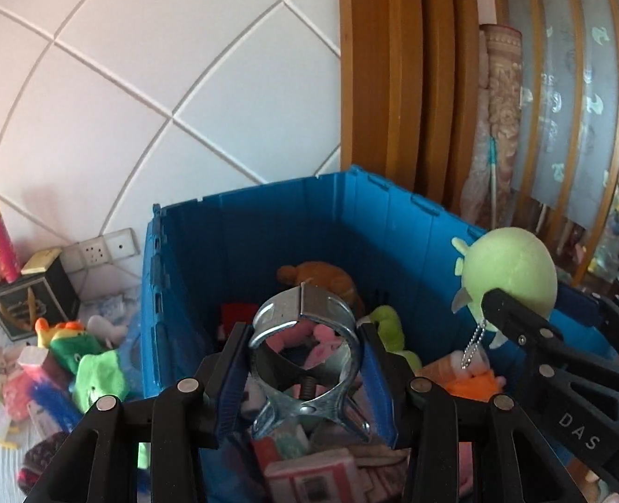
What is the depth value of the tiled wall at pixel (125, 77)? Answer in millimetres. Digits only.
476
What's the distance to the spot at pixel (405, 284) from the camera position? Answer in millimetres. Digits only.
478
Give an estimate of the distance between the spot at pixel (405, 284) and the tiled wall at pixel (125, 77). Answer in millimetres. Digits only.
757
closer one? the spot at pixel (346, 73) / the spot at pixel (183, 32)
spot at pixel (183, 32)
